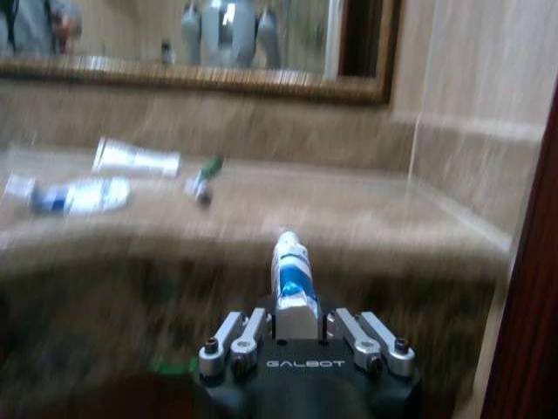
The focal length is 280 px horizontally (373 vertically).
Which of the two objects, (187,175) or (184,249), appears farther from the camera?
(187,175)

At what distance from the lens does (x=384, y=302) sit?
0.401 metres

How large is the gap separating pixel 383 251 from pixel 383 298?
0.053m

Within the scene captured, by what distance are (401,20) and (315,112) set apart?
0.924 feet

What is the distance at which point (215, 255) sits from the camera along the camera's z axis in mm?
354

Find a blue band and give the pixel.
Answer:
(292,271)

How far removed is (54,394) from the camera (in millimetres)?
439

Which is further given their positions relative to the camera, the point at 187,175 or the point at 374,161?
the point at 374,161

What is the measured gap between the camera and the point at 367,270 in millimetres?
389

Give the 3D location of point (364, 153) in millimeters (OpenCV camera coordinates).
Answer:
(226, -126, 763)

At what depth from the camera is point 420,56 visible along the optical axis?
2.358 feet

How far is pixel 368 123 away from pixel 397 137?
0.286 feet

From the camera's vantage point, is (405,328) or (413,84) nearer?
(405,328)

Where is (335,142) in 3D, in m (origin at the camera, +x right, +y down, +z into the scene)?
(0.137, -0.137, 0.715)

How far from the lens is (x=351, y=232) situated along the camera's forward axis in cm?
40.3

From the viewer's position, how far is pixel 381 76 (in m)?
0.713

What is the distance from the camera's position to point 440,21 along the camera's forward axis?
67.8 cm

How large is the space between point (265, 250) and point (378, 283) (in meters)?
0.162
